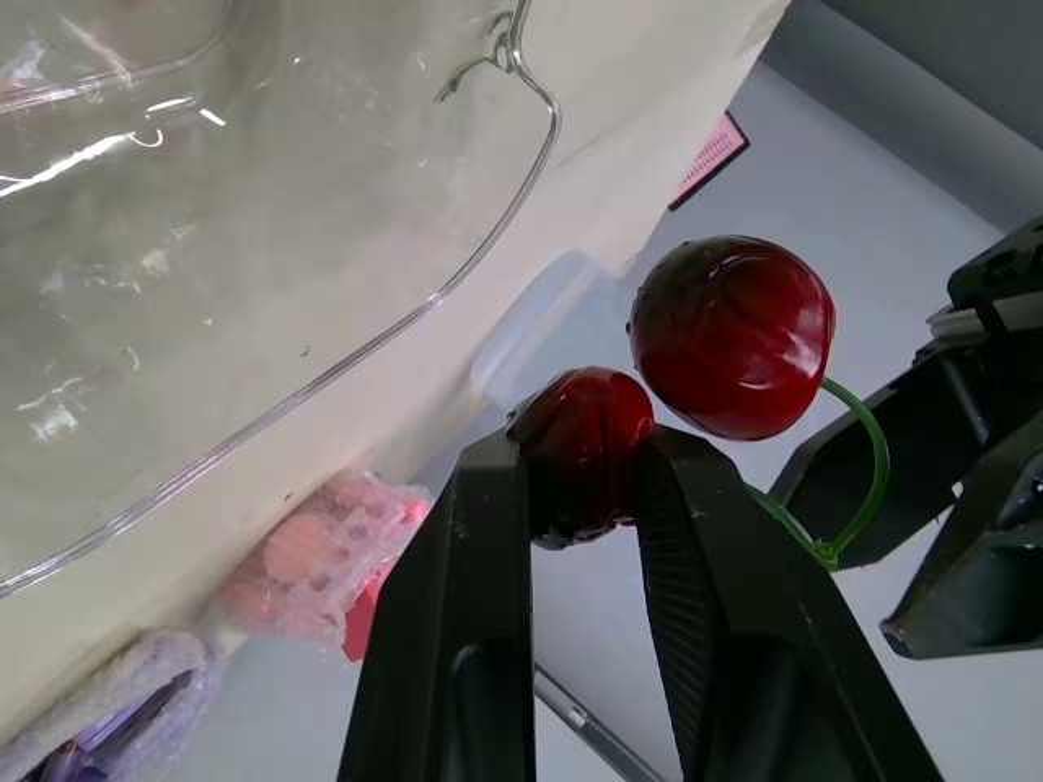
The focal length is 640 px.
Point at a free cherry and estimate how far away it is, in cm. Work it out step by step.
Location: (732, 333)
Edges: (631, 311), (827, 360)
Size in pixels = √((827 - 631)² + (360 - 311)²) = 202 px
Real size ≈ 2.9 cm
Distance from the camera = focal length · real size / size in pixels = 640 · 2.9 / 202 = 9.2 cm
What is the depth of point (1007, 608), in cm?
9.8
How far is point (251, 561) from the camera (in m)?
0.415
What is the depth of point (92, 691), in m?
0.329
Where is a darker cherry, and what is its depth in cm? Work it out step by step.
Location: (584, 448)
Edges: (567, 372), (608, 531)
Size in pixels = √((608 - 567)² + (531 - 372)²) = 164 px
Real size ≈ 2.4 cm
Distance from the camera = focal length · real size / size in pixels = 640 · 2.4 / 164 = 9.4 cm
